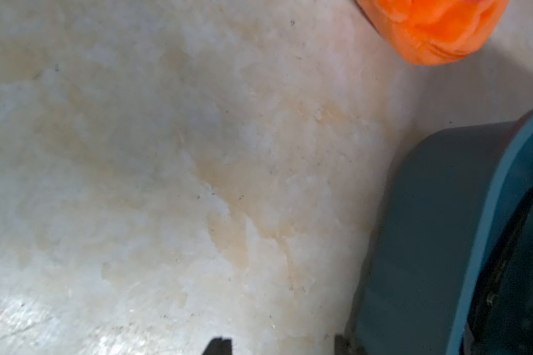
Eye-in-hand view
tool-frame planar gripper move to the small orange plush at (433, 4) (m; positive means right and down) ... (+0.053, -0.078)
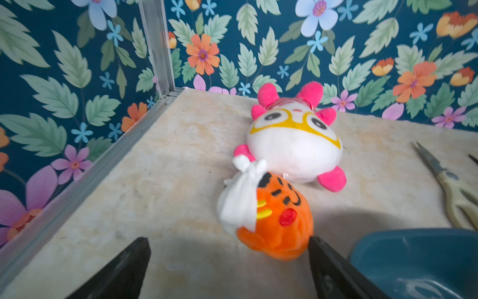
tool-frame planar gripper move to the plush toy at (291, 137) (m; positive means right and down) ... (+0.069, -0.013)
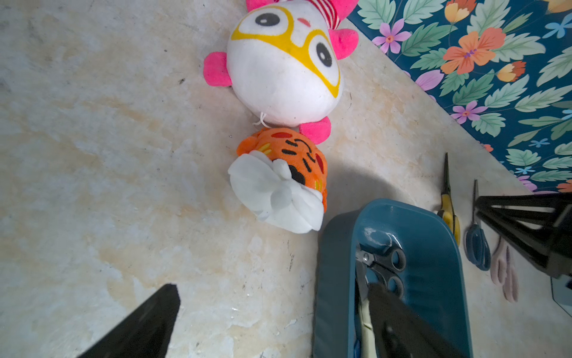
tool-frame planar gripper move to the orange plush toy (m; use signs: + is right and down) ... (+0.002, -0.022)
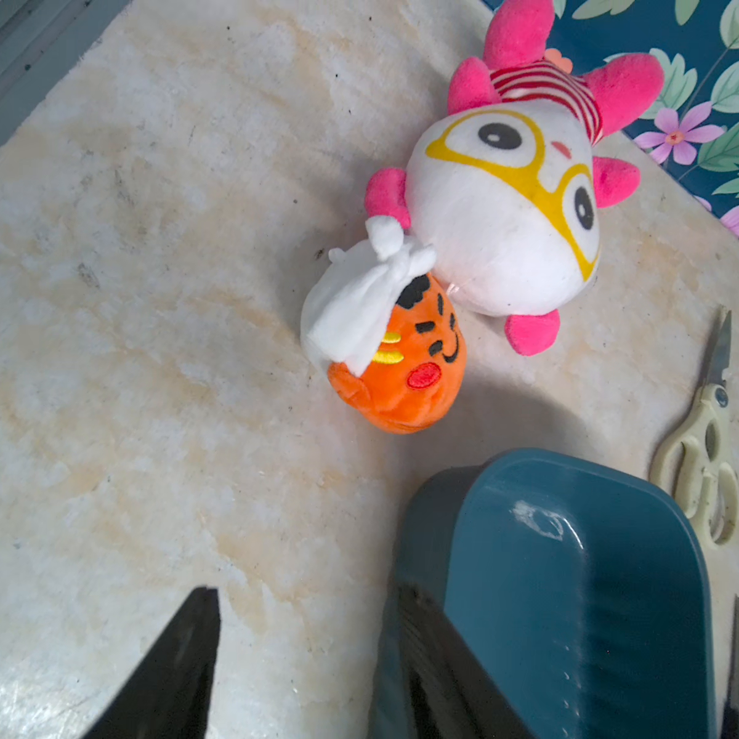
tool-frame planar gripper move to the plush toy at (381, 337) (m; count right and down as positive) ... (+0.030, -0.016)
